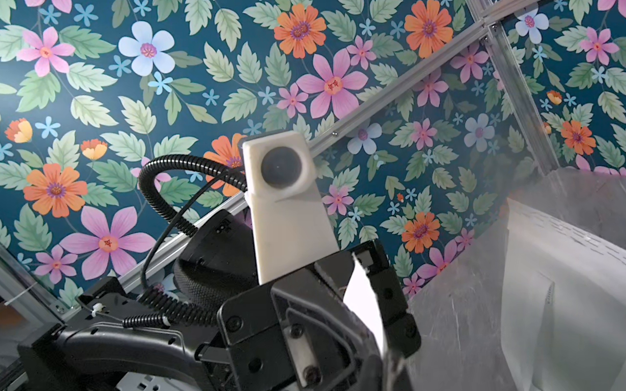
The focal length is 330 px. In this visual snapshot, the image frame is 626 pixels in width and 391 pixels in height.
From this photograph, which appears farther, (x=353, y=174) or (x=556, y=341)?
(x=353, y=174)

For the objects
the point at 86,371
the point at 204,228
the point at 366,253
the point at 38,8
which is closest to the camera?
the point at 366,253

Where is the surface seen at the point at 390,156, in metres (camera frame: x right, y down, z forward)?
(0.184, -0.086, 0.738)

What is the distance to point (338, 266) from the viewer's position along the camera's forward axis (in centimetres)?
18.7

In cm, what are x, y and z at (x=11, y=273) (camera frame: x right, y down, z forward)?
(-48.9, 11.9, 66.2)

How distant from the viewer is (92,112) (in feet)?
2.133

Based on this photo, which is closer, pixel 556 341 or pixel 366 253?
pixel 366 253

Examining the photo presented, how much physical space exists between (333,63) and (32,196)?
575mm

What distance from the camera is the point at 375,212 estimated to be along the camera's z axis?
76.1cm

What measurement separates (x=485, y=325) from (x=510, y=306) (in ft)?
0.745

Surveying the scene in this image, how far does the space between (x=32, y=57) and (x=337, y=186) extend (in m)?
0.554

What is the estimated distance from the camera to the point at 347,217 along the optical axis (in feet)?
2.473

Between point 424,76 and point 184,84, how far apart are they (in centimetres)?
48.4

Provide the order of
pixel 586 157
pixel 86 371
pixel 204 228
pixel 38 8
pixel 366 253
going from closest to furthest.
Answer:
pixel 366 253 < pixel 204 228 < pixel 86 371 < pixel 38 8 < pixel 586 157

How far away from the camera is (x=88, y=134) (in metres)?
0.656

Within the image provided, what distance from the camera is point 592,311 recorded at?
0.785 feet

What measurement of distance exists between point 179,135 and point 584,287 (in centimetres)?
66.4

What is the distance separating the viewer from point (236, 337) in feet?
0.587

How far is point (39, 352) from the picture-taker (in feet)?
1.293

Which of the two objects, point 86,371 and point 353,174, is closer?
point 86,371

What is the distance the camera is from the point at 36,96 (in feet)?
2.087

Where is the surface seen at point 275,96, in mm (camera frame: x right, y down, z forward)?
(-67, -188, 681)

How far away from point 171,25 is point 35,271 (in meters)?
0.472
